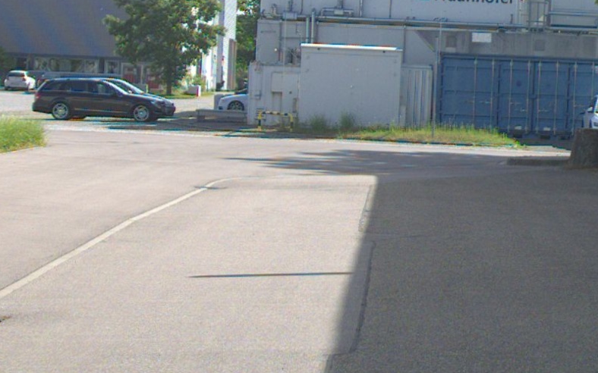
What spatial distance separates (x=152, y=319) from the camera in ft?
56.7

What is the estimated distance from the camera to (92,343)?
607 inches

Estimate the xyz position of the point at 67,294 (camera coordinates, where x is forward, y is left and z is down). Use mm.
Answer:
(19191, 1703, 789)

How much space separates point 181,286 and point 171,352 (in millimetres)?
4974

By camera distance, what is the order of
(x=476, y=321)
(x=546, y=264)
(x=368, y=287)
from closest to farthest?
(x=476, y=321)
(x=368, y=287)
(x=546, y=264)

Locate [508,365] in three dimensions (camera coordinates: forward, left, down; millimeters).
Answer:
(14077, -1132, 967)

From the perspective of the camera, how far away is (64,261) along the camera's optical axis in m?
22.3

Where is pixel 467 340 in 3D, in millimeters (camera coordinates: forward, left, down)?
(15483, -1000, 914)

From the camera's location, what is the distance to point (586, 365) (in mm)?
14227

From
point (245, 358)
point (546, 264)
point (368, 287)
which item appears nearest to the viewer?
point (245, 358)

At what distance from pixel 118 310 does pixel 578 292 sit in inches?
143

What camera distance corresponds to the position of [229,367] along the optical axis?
46.0 ft

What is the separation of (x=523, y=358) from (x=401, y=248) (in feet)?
32.6

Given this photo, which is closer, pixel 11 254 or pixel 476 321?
pixel 476 321

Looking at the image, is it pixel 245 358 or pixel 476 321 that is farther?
pixel 476 321

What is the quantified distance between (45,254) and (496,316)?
6.71 m

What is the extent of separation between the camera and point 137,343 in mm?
15509

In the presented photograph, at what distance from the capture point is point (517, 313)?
17620 millimetres

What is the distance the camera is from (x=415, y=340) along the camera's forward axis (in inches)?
607

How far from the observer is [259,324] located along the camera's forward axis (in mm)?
16591

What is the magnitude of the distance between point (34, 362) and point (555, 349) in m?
2.99

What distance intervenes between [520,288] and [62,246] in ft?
19.3
